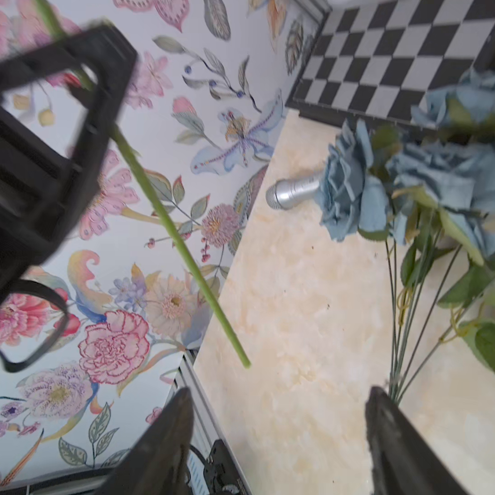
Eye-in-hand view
Input: How much left-right adjustment before the fingers are lined up with the grey metal cylinder seen at column 291, row 192?
Output: Right 1.6 centimetres
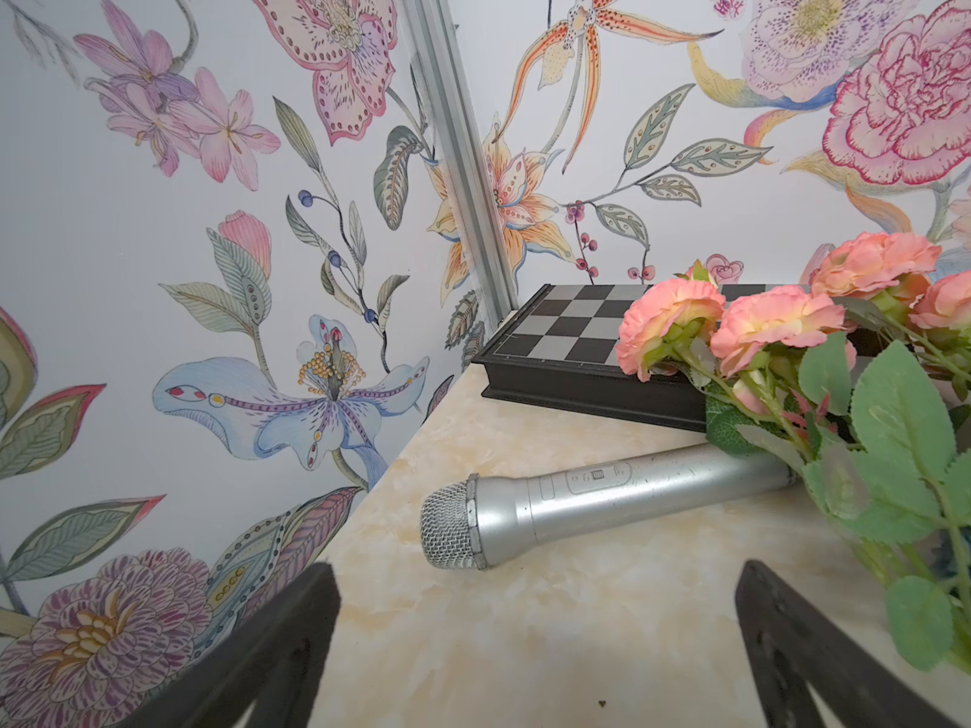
Input: How much left-right adjustment before the fingers are lined up with the microphone seen at column 591, row 498?
[a] left 2.9 centimetres
[b] right 2.9 centimetres
Output: b
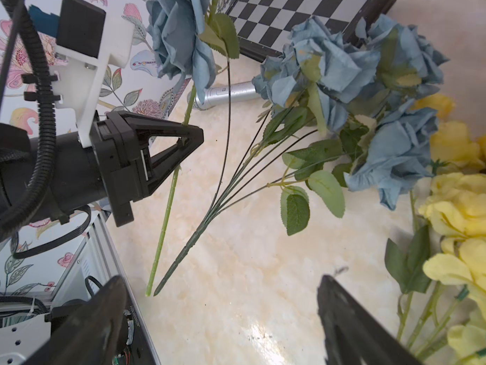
Input: How much left-right adjustment before the fingers are lined up with the yellow flowers seen at column 482, row 212?
[a] left 19.1 centimetres
[b] right 19.1 centimetres
Output: b
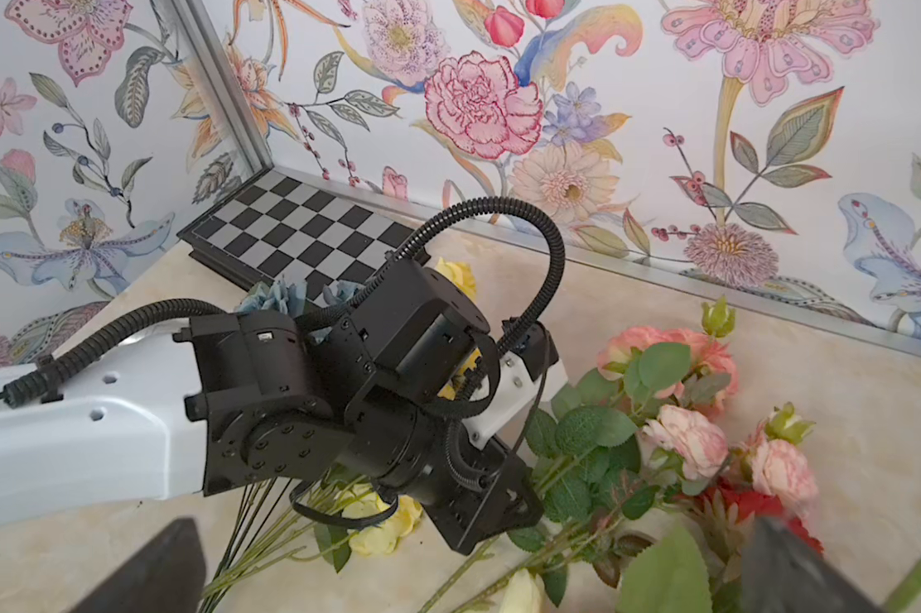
Input: How much left-right adjustment before the fingers are lined up with the pink flowers seen at column 683, row 437?
[a] right 15.2 centimetres
[b] left 15.2 centimetres
Output: a
